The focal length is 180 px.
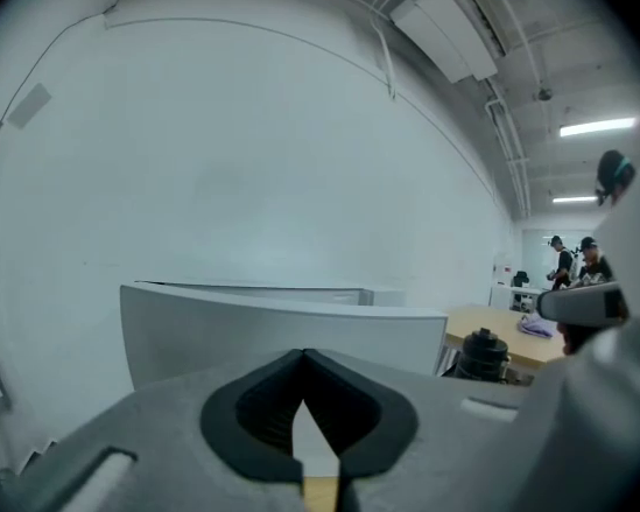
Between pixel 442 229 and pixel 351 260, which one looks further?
pixel 442 229

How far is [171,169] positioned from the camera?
36.9cm

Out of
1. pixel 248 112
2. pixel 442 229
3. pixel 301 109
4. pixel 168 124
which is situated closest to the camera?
pixel 168 124

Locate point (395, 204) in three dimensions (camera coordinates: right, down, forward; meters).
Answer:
(0.356, -0.241, 0.783)

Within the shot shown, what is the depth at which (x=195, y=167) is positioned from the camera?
0.401m

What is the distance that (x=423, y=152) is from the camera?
93.3 centimetres

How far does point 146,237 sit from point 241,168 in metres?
0.333

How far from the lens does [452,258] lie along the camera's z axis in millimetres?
1085

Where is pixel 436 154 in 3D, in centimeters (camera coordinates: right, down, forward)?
(81.4, -70.5, 101.9)

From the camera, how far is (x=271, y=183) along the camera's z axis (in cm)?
51.2

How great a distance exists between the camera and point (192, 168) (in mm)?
398

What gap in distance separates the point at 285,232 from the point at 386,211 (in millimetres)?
474

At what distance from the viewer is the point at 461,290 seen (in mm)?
1182

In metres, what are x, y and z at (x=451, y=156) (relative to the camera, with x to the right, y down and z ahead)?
(1.074, -0.806, 1.154)

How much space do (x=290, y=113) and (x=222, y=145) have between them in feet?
0.934

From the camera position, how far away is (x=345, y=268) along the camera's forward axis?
0.643m

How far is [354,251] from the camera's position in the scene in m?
0.665

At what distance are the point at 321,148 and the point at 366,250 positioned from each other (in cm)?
42.5

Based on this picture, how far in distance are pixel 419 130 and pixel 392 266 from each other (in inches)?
36.82

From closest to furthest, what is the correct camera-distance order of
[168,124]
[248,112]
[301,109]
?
[168,124] → [248,112] → [301,109]

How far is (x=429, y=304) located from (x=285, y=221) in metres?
0.947

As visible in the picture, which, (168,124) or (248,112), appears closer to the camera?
(168,124)

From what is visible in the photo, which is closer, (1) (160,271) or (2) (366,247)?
(1) (160,271)
